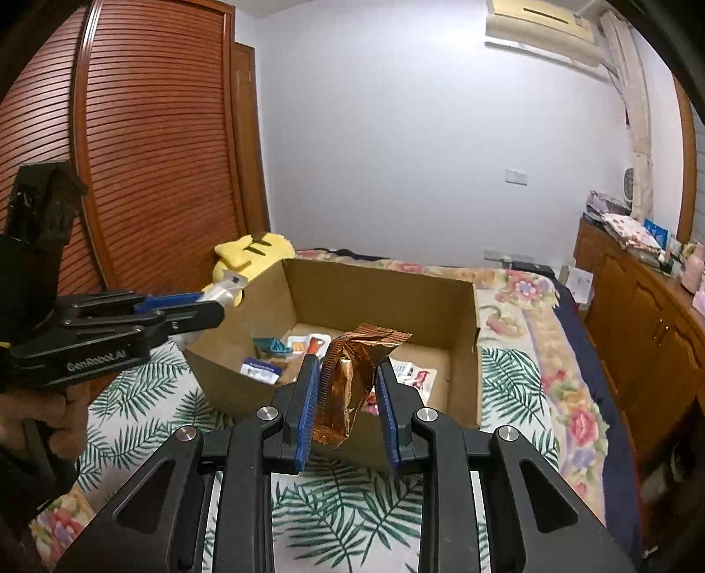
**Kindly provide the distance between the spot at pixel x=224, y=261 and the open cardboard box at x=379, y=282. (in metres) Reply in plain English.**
Around 0.802 m, point to point.

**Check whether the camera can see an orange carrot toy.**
No.

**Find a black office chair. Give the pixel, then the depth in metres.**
I can't see the black office chair here.

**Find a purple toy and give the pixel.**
I can't find the purple toy in this picture.

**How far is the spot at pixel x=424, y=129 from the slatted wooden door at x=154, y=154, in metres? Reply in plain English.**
Just about 1.620 m.

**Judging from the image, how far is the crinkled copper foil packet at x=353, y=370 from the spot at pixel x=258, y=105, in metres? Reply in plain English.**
2.415 m

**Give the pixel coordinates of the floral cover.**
x=529, y=318

